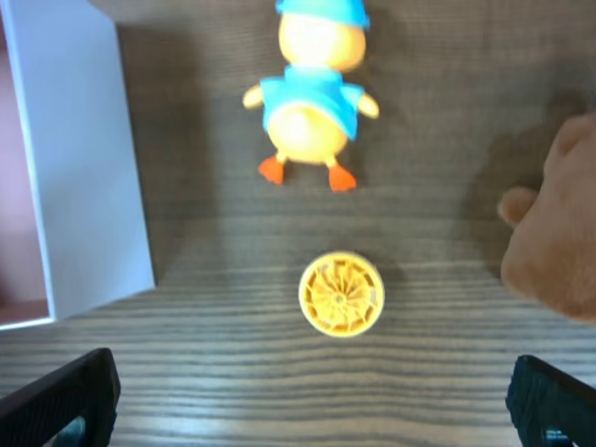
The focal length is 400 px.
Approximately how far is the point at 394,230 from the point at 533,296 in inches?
3.44

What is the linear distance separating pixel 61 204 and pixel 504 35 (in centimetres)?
27.3

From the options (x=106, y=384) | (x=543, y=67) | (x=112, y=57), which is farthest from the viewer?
(x=112, y=57)

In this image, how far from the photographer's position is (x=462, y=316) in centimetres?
24.8

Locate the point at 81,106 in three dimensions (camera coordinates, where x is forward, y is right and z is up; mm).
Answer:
(241, -126, 69)

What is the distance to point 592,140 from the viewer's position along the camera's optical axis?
183mm

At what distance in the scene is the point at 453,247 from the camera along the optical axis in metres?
0.248

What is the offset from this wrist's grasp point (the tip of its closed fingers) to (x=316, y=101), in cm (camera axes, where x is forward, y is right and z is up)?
(12.3, 0.5, 10.1)

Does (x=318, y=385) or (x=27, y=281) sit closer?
(x=318, y=385)

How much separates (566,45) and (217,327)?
28.6cm

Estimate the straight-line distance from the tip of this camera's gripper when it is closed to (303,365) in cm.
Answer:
18.5

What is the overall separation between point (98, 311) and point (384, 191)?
0.221 metres

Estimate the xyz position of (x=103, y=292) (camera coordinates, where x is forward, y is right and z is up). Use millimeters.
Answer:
(236, -111, -39)

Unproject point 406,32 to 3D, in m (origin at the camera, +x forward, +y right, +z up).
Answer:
(0.251, 0.069, 0.121)

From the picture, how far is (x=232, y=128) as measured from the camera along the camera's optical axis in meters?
0.275

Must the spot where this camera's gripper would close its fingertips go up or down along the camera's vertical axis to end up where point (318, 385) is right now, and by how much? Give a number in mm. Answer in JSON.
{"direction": "down", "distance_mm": 73}

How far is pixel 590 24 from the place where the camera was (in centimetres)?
23.0

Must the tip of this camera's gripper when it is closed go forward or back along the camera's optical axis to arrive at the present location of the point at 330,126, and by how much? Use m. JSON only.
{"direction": "forward", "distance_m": 0.125}

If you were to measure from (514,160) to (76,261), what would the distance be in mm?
258

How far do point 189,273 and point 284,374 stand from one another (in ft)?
0.311

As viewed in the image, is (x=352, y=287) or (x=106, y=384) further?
(x=352, y=287)

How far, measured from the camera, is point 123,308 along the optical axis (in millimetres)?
295

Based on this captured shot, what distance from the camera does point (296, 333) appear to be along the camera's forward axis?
27.0 cm

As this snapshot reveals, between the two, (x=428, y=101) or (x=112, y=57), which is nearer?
(x=428, y=101)

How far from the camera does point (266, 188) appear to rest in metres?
0.272

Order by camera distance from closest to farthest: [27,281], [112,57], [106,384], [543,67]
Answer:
[106,384]
[543,67]
[112,57]
[27,281]

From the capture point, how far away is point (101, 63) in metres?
0.266
